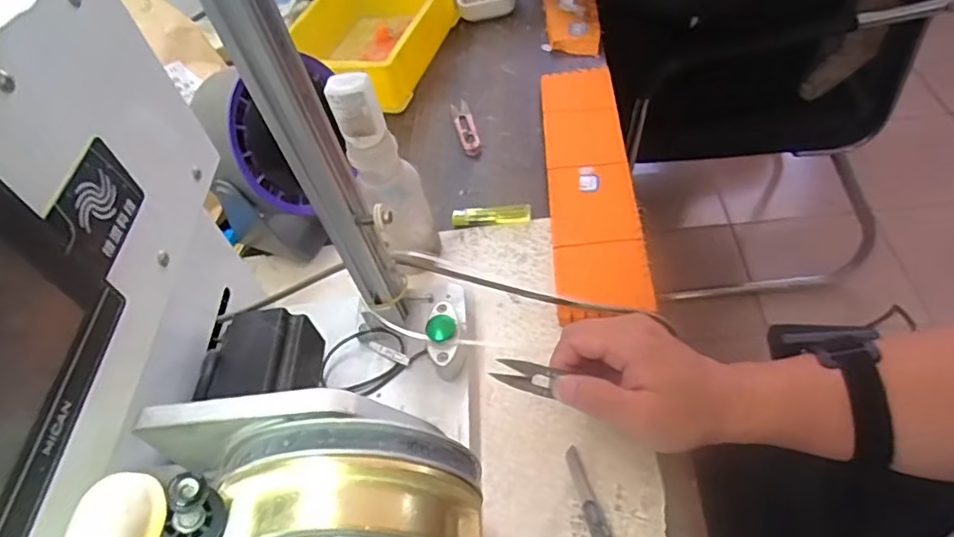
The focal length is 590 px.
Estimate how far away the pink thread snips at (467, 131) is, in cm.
68.2
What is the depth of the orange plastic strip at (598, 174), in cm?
58.5
